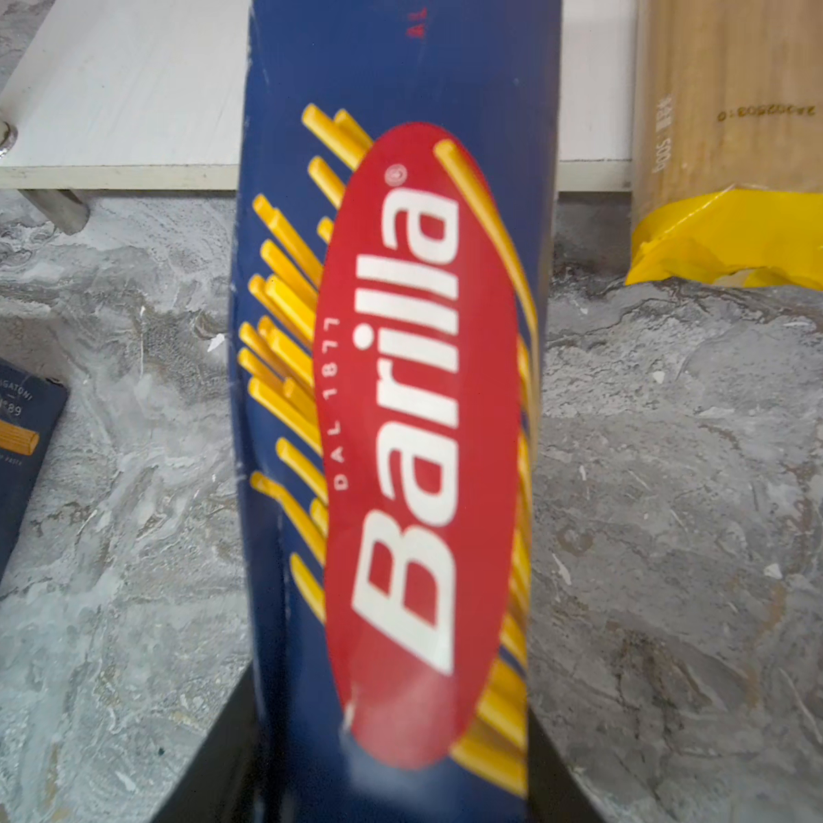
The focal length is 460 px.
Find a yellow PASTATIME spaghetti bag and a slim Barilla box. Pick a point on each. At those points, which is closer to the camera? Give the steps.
Yellow PASTATIME spaghetti bag: at (776, 149), depth ~ 14.8 cm
Slim Barilla box: at (392, 215), depth ~ 8.4 cm
Depths: 8.4 < 14.8
Closer: slim Barilla box
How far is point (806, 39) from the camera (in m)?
0.160
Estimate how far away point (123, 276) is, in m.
0.317
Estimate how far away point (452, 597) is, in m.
0.066
